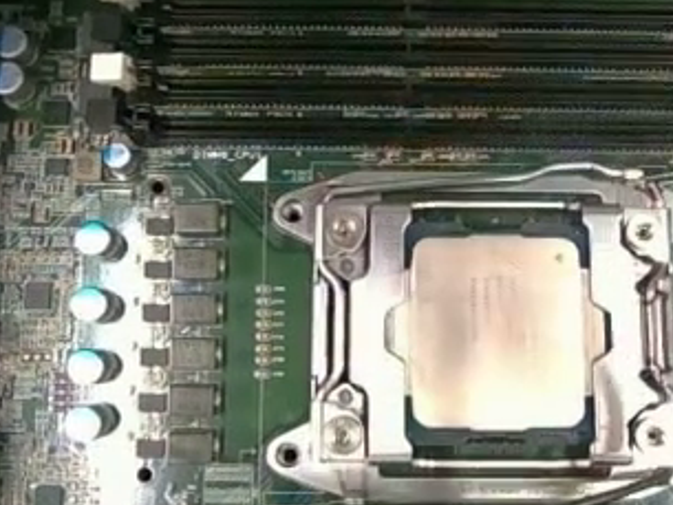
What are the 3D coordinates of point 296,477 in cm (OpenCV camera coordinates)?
(-0.9, 5.0, 19.9)

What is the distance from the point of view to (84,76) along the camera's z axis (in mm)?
214

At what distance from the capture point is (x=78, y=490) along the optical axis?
0.202 metres

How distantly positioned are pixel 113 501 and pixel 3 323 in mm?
48

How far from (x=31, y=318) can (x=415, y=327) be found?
8.9 centimetres

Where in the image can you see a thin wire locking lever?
(581, 168)

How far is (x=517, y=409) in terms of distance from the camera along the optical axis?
0.194 metres

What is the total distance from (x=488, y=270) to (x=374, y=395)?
3.8cm

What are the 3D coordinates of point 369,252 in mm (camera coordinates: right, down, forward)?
(8, 0, 201)

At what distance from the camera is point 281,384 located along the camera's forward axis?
0.667 ft

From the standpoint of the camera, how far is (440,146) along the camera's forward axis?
0.686ft

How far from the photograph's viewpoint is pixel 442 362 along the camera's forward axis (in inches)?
7.70

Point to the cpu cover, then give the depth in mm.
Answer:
(365, 338), 198 mm

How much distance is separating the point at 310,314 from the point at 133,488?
56 mm

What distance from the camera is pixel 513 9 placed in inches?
8.30

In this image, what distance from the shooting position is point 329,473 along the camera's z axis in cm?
19.9
